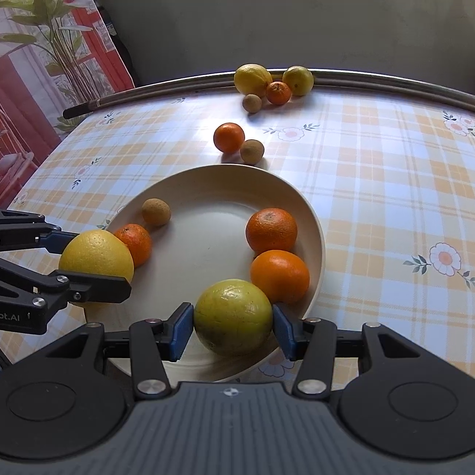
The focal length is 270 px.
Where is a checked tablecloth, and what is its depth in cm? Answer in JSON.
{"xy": [397, 190], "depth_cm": 21.7}
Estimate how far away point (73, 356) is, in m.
0.073
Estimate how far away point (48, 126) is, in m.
0.719
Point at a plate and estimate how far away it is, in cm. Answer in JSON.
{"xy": [310, 216], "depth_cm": 19.4}
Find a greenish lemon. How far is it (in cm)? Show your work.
Position in the image: (233, 316)
Edge pixels: (233, 278), (233, 356)
Size in pixels = 356 - 278 = 78 px
Real size ≈ 4.0 cm
Distance from the camera = focal length * real size / size in pixels = 270 * 4.0 / 78 = 13.8 cm
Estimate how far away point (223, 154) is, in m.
0.306
